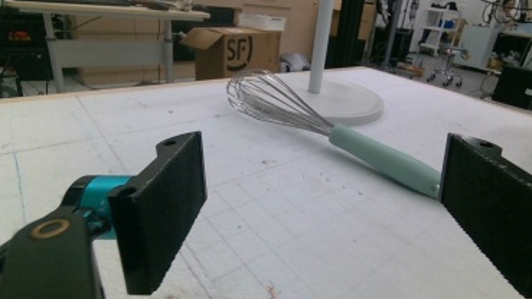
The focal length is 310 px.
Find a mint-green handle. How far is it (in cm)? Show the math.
Position in the image: (392, 162)
Edge pixels: (380, 171), (391, 149)
Size in pixels = √((391 − 380)² + (171 − 149)²) = 25 px
True size ≈ 2.2 cm
Depth = focal length × true size / size in pixels = 310 × 2.2 / 25 = 27.3 cm
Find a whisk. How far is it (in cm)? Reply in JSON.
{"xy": [287, 109], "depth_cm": 38.9}
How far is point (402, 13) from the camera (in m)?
3.645
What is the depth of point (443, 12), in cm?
449.6
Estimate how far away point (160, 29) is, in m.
2.129
